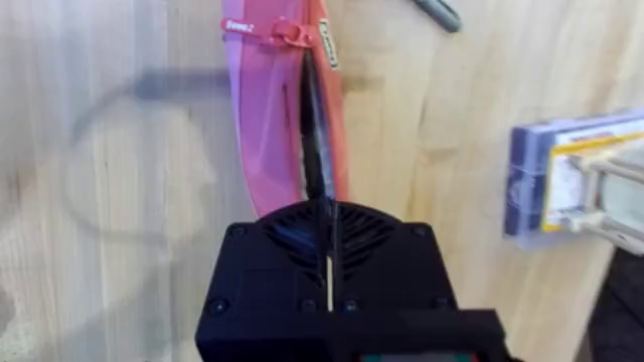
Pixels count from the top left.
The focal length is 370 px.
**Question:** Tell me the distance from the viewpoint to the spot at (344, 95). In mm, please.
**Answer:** 330 millimetres

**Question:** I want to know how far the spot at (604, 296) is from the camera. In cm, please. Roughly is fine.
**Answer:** 210 centimetres

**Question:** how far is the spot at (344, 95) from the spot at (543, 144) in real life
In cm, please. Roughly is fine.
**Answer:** 20 centimetres

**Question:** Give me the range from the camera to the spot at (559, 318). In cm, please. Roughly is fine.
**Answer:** 50 centimetres

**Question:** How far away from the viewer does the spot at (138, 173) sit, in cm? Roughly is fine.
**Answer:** 31 centimetres

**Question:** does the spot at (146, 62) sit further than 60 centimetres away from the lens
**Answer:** No

